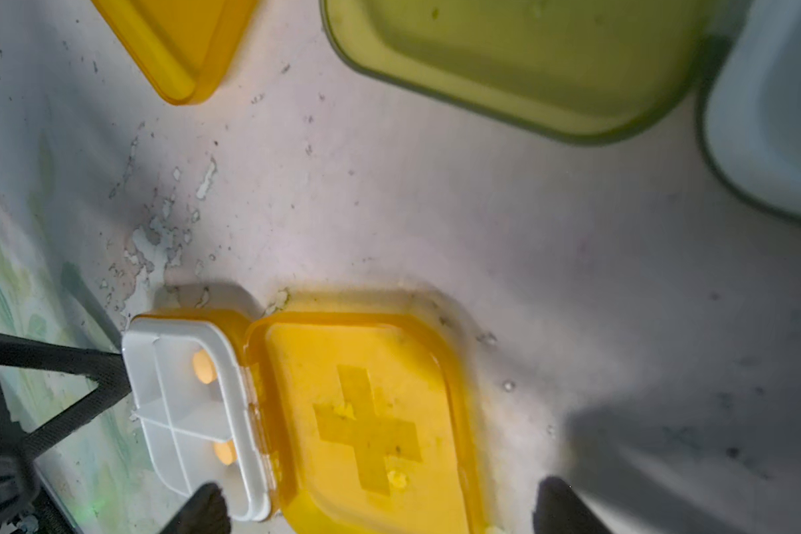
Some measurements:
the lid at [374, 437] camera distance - 13 cm
